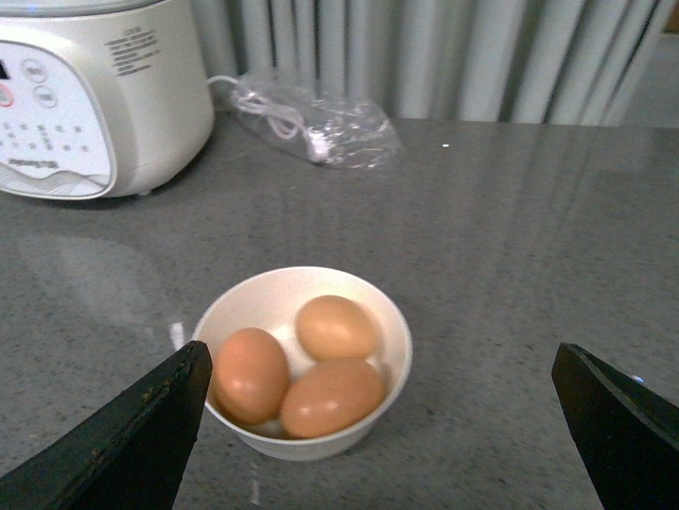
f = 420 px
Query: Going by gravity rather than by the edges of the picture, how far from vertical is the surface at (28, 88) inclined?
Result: 1°
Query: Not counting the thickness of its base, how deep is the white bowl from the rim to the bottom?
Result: 1.4 inches
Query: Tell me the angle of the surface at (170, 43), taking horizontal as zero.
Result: 88°
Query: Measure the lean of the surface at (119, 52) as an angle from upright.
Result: 3°
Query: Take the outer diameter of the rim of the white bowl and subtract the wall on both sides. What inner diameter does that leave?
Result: 4.3 inches
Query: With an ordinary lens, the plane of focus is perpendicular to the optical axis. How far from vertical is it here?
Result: 39°
